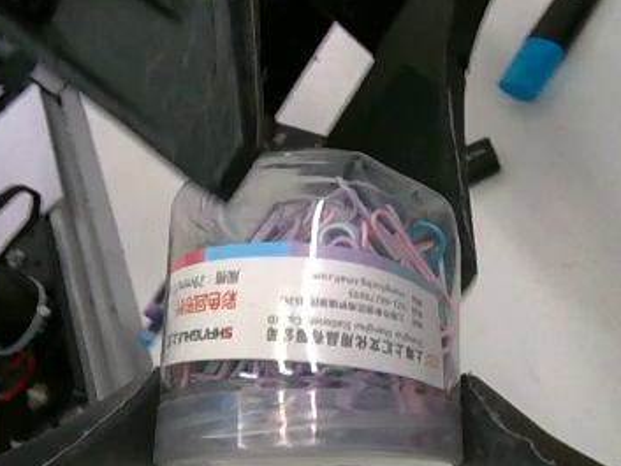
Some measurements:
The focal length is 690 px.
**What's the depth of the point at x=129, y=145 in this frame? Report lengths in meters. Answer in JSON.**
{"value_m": 0.613}

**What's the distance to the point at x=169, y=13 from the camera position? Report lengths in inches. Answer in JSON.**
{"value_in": 5.3}

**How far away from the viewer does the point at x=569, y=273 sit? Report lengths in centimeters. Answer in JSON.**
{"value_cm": 34.6}

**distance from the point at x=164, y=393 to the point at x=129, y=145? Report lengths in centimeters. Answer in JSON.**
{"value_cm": 51.4}

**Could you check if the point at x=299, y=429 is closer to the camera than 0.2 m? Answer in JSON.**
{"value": true}

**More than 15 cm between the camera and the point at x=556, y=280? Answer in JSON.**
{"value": true}

